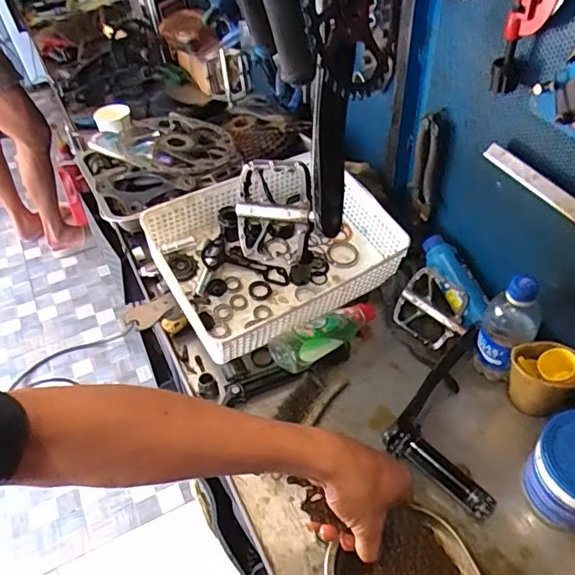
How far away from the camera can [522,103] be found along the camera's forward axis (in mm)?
543

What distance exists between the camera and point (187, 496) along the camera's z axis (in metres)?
1.447

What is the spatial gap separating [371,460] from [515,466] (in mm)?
292

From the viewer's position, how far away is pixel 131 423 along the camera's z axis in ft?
1.248

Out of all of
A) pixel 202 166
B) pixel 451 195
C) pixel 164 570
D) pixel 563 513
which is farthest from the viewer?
pixel 164 570

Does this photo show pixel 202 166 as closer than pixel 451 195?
No

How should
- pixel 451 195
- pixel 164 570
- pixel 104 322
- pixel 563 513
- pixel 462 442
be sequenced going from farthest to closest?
pixel 104 322, pixel 164 570, pixel 451 195, pixel 462 442, pixel 563 513

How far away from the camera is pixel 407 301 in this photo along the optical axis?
28.87 inches

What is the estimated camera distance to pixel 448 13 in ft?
1.984

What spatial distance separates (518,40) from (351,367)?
432mm

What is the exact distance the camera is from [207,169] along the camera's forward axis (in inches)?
33.56

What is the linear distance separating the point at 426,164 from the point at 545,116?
8.63 inches

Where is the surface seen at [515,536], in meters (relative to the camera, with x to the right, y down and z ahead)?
(0.249, 0.272, 0.551)

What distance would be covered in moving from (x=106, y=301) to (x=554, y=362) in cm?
169.6

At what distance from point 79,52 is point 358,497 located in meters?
1.404

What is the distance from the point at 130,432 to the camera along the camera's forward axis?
1.249 feet

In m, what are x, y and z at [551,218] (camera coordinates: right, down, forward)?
(0.296, -0.076, 0.585)

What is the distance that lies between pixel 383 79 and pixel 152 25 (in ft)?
3.013

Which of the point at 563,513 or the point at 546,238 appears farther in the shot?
the point at 546,238

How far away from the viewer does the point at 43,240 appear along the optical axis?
224.8 cm

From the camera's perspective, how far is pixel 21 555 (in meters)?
1.342

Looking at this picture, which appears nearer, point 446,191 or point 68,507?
point 446,191

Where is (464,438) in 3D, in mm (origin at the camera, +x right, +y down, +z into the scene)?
(226, 194, 652)
